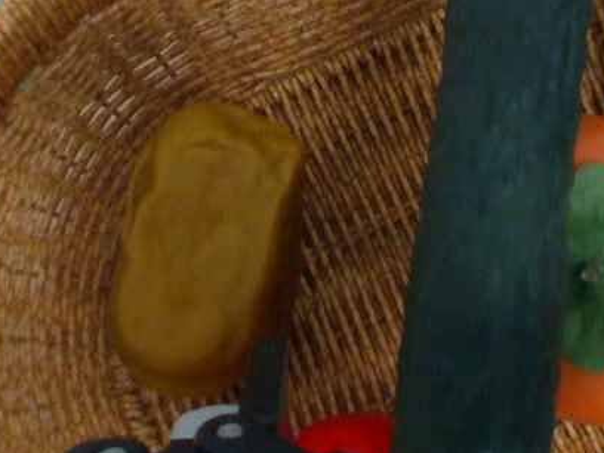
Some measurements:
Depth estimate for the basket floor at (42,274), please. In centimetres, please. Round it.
Approximately 31 centimetres.
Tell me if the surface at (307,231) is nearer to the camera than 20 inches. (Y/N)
Y.
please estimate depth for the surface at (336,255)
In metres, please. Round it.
Around 0.31 metres.
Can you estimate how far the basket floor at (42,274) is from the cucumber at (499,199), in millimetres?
170 millimetres
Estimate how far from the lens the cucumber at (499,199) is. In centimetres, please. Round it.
Depth: 20 centimetres.
